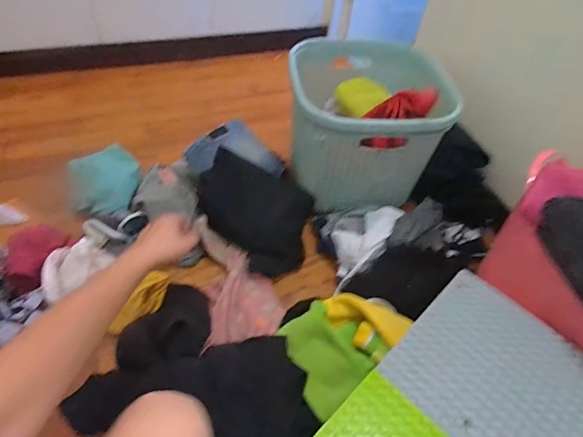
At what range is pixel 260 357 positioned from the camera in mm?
700

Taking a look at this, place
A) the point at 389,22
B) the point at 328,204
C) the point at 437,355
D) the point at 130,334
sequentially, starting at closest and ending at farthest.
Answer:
the point at 437,355, the point at 130,334, the point at 328,204, the point at 389,22

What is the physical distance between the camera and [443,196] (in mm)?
1167

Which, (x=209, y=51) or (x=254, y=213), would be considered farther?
(x=209, y=51)

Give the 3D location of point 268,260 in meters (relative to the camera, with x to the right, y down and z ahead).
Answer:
(-0.061, 0.109, 0.977)

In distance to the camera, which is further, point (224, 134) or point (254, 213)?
point (224, 134)

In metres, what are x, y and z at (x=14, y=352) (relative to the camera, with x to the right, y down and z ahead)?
(-0.238, 0.115, 0.321)

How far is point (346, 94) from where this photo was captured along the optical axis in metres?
1.078

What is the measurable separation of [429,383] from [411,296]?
0.377m

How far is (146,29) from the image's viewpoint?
1.535 m

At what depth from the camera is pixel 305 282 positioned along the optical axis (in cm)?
96.6

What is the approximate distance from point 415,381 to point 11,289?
837 mm

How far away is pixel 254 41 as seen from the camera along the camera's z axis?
174.5 cm

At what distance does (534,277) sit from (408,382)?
34.9 centimetres

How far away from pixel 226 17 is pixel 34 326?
1620 millimetres

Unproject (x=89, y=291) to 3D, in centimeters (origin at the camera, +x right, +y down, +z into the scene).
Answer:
(-20.6, 7.5, 38.1)

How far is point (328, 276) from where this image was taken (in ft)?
3.220

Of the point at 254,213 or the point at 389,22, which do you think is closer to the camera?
the point at 254,213

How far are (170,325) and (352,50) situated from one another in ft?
2.761

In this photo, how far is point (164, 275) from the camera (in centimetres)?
88.6

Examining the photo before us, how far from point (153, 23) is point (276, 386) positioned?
149.9cm

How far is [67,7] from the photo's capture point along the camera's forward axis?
1.340m

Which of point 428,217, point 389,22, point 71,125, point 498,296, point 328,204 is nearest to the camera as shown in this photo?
point 498,296
